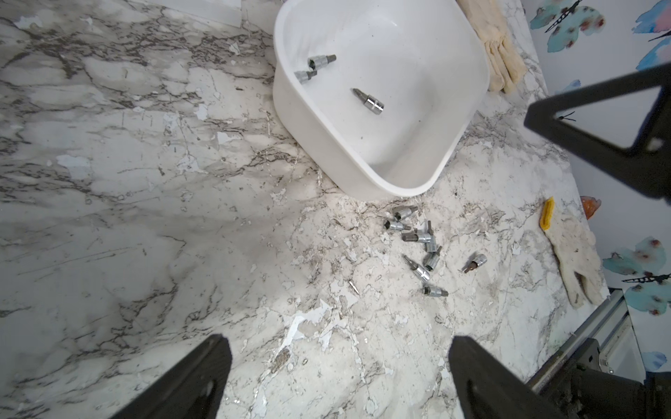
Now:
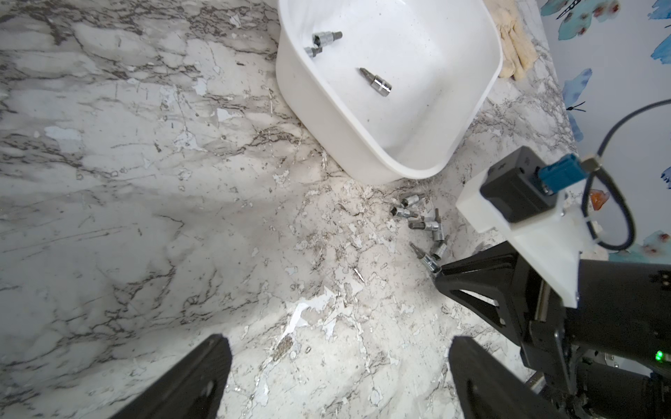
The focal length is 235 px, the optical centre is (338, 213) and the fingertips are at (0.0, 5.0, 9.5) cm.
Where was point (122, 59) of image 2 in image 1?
[128, 89]
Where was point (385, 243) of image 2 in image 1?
[379, 256]
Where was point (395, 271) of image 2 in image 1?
[389, 283]
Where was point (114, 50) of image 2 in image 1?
[121, 81]
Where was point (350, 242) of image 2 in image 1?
[345, 255]
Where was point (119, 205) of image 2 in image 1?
[125, 227]
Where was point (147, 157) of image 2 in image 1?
[151, 181]
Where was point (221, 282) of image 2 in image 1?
[221, 298]
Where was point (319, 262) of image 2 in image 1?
[315, 275]
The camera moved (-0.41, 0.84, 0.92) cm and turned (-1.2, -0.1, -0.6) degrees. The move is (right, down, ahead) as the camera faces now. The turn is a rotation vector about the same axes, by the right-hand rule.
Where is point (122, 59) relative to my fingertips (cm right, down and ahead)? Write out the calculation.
Same point in image 1: (128, 89)
Lens distortion: small
Without the rotation = (128, 89) rotated by (1.2, 0.1, 0.6) degrees = (128, 81)
Shift in y = 81 − 59 = 22 px
Pixels from centre = 81 − 213 = -132 px
Depth = (focal length × move down − pixels from centre × move ahead) / shift = (235 × 0.84 − (-132) × 0.92) / 22 = (197.4 − (-121.44)) / 22 = 318.84 / 22 = 14.5 cm
Right of the camera ≈ -13.4 cm
Down from the camera ≈ -8.9 cm
Offset = (right, down, depth) − fingertips = (-13.4, -8.9, 14.5) − (0.0, 5.0, 9.5) = (-13.4, -13.9, 5.0) cm
Would closing now pinch that exact spot? no
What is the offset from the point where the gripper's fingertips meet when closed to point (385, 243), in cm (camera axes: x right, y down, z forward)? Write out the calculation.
Same point in image 1: (379, 256)
Lens distortion: small
Without the rotation = (379, 256) rotated by (1.2, 0.1, 0.6) degrees = (379, 251)
Shift in y = 251 − 243 = 8 px, too small to triangulate
Estimated depth ≈ 22.6 cm
Right of the camera ≈ 4.6 cm
Down from the camera ≈ 2.7 cm
Offset = (right, down, depth) − fingertips = (4.6, 2.7, 22.6) − (0.0, 5.0, 9.5) = (4.6, -2.3, 13.1) cm
Would closing now pinch that exact spot? no
